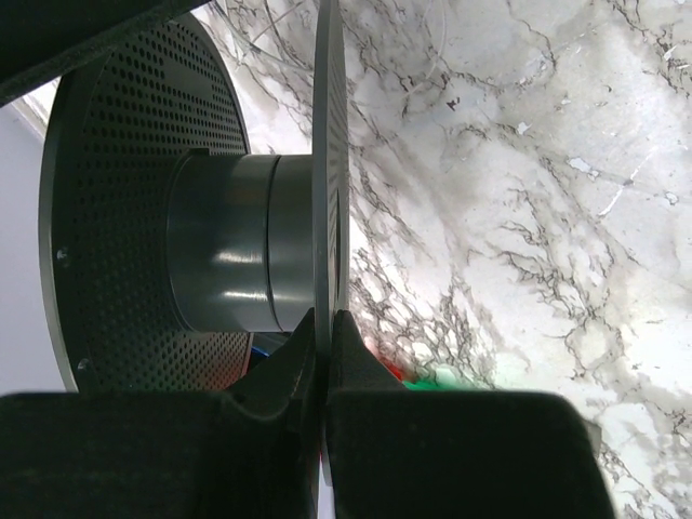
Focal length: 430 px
Question: For this image, is the camera closer to the surface at <557, 409> or not, when compared with the surface at <155, 300>? Return a boolean.
Answer: True

Question: Estimate the distance from the camera to the surface at <501, 300>.
Answer: About 14.2 in.

Question: What's the z-distance of the surface at <79, 104> from the camera?
Answer: About 4.2 in.

Question: What distance separates the surface at <21, 387> from the camera?
Answer: About 20.4 in.

Question: Please compute the straight-line distance between the surface at <557, 409> and the surface at <280, 288>.
Answer: About 5.0 in.

Question: Find the difference in distance from the camera, the surface at <280, 288> versus the surface at <92, 118>.
Answer: About 1.6 in.

Question: Please estimate how far the surface at <501, 300> lies from the surface at <21, 387>.
Answer: About 22.5 in.

Question: Measure the straight-line distance from the surface at <92, 118> to the surface at <155, 300>.
Answer: About 2.3 in.

